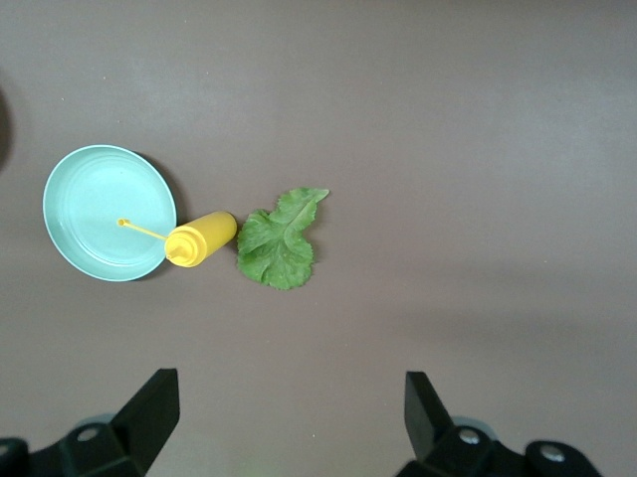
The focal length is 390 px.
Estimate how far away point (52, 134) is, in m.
0.556
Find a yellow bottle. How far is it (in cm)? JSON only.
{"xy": [200, 238], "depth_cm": 43.0}
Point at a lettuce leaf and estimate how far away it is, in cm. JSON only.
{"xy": [275, 257], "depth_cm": 56.3}
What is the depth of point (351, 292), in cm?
57.4
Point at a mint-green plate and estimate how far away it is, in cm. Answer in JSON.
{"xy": [103, 184], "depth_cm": 56.0}
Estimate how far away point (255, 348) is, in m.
0.602
